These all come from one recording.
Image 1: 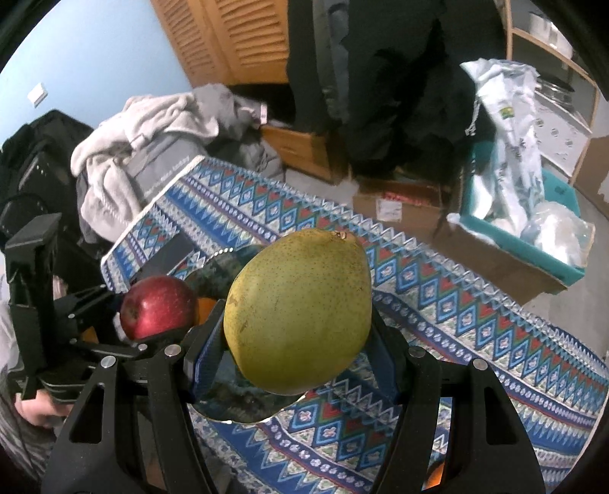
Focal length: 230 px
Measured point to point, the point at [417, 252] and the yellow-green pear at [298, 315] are 26.2 centimeters apart.
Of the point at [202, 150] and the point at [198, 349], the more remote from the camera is the point at [202, 150].
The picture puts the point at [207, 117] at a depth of 59.9 centimeters.
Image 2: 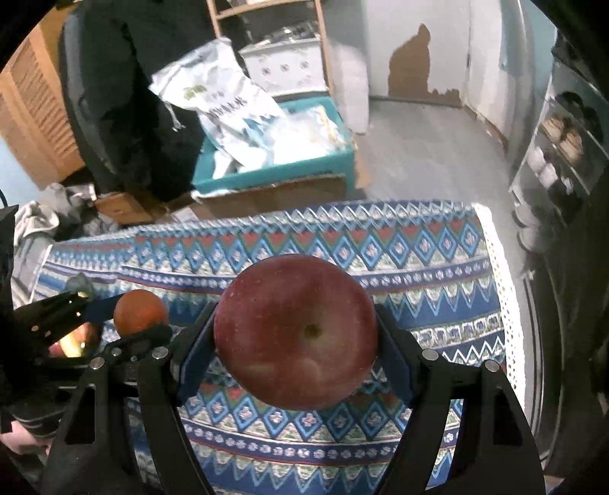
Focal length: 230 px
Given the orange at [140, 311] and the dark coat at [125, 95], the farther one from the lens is the dark coat.
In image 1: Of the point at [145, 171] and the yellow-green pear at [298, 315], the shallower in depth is the yellow-green pear at [298, 315].
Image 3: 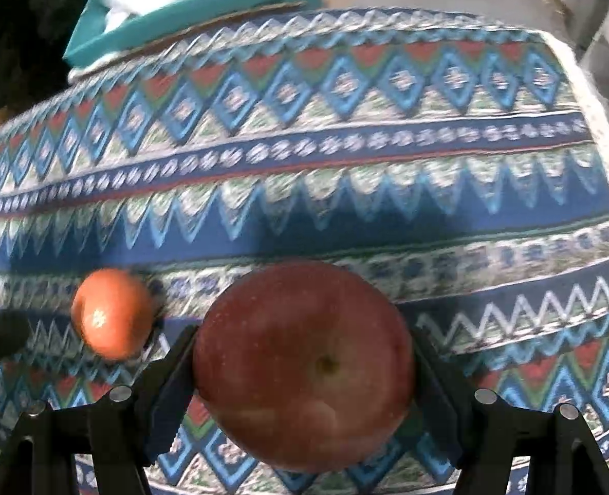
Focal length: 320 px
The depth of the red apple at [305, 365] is 8.1 centimeters.
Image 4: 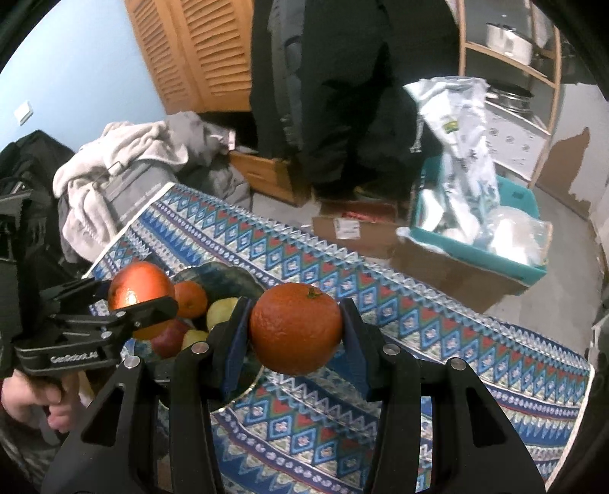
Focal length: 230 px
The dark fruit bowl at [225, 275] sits 40.3 centimeters from the camera.
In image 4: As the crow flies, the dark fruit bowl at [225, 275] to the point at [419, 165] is 49.1 centimeters.
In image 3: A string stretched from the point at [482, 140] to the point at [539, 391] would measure 14.5 centimeters.
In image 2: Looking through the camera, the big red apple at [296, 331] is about 8.2 centimeters away.
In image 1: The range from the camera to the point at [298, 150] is 84.7 centimeters.
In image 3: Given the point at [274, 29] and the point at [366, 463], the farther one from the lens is the point at [274, 29].
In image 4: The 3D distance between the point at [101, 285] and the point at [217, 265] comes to 23.1 centimeters.
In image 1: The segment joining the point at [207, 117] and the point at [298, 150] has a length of 37.3 centimeters.
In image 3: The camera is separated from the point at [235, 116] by 18.5 centimeters.
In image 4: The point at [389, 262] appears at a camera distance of 72.7 centimeters.
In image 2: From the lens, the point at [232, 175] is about 45.1 centimeters away.
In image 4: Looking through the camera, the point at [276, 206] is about 100.5 centimeters away.
